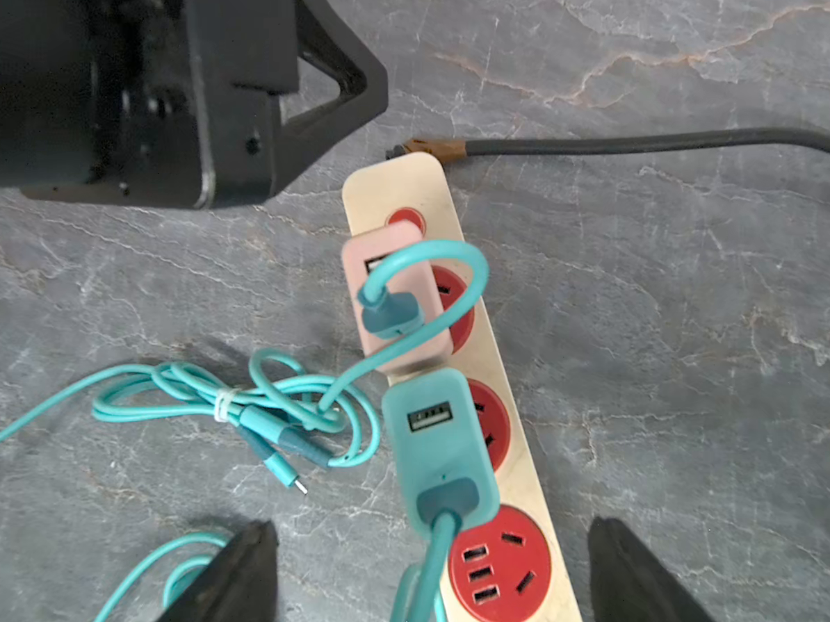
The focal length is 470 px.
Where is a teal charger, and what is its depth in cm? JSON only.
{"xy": [444, 471], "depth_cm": 12.9}
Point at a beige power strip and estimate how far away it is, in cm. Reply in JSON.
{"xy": [398, 184], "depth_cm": 20.4}
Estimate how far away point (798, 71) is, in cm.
24.3
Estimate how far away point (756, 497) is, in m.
0.198
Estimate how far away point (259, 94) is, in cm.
8.3
